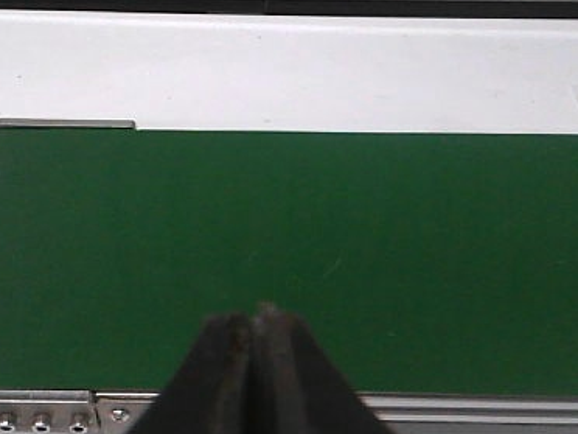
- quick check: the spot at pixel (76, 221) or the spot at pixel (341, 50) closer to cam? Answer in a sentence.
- The spot at pixel (76, 221) is closer to the camera.
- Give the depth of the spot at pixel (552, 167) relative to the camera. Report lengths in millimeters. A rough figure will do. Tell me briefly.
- Estimated at 397 millimetres.
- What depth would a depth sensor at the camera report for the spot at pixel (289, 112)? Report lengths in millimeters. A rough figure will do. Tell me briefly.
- 514 millimetres or so.
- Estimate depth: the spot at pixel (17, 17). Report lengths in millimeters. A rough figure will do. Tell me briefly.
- Around 561 millimetres.
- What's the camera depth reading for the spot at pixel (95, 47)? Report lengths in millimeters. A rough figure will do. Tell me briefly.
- About 545 millimetres from the camera.
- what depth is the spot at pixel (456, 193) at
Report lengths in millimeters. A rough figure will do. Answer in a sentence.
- It's 382 millimetres away.
